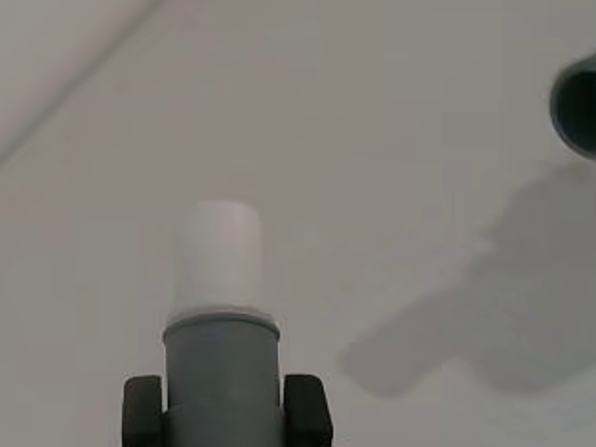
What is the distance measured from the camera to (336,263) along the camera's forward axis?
0.355m

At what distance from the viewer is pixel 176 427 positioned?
15.1 centimetres

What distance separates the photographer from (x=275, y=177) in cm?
40.4

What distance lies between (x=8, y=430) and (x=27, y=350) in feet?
0.145

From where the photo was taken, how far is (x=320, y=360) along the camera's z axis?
0.319 meters

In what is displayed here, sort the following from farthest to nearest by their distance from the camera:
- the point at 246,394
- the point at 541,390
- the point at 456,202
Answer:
the point at 456,202
the point at 541,390
the point at 246,394

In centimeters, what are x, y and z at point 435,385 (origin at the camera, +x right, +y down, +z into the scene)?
(5.4, 6.5, 30.3)

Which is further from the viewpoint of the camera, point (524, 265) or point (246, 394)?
point (524, 265)

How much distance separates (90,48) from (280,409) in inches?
16.00

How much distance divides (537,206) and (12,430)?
25.7 centimetres

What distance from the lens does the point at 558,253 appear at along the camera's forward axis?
33.4cm

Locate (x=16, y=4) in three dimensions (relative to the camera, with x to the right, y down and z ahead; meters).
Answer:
(-0.165, -0.129, 0.438)

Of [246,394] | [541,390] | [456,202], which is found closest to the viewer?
[246,394]

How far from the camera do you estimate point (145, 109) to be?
0.469 metres

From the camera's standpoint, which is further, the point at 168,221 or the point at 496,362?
the point at 168,221

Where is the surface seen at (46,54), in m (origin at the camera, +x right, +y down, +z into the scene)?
(-0.158, -0.107, 0.470)

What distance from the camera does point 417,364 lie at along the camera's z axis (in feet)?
1.017

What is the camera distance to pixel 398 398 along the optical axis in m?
0.301

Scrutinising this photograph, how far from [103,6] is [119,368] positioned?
284mm

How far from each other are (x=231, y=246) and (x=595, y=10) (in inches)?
13.06

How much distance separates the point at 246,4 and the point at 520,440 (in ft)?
1.149

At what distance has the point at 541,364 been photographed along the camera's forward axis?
30.2 cm

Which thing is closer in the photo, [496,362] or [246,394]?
[246,394]
